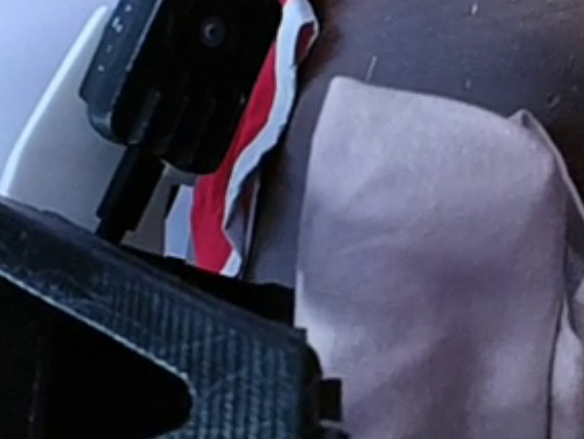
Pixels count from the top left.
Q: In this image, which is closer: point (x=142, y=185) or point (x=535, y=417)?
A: point (x=535, y=417)
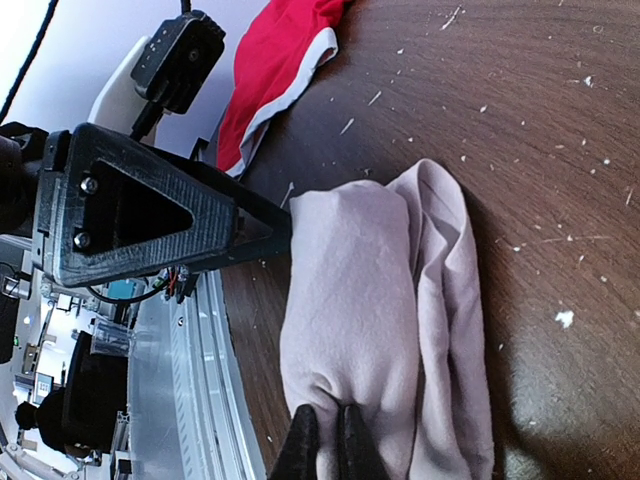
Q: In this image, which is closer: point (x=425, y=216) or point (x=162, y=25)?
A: point (x=425, y=216)
